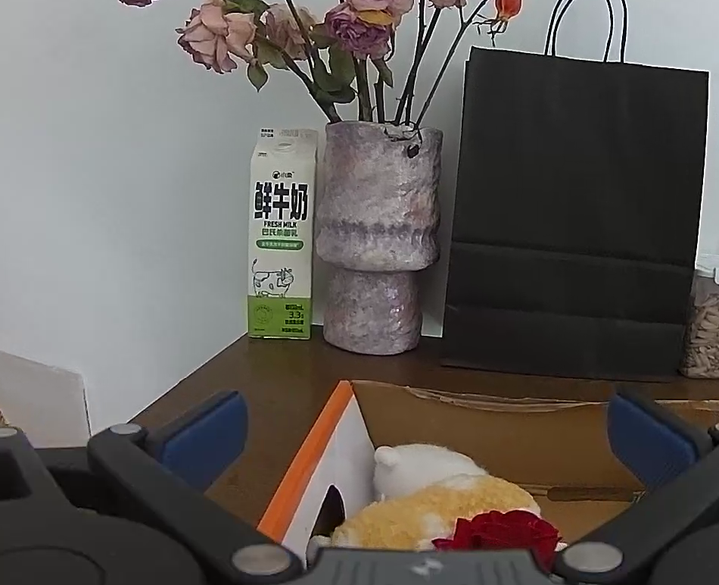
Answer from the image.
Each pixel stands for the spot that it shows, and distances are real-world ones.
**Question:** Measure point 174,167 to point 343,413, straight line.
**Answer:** That's roughly 52.7 centimetres.

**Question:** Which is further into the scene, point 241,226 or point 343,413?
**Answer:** Point 241,226 lies farther out.

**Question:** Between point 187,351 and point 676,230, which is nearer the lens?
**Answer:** Point 676,230 is the nearer one.

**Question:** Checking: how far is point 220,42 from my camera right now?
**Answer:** 45.1 centimetres from the camera.

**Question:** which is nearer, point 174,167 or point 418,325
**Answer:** Point 418,325 is closer.

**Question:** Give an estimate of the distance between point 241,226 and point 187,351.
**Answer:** Close to 19.9 centimetres.

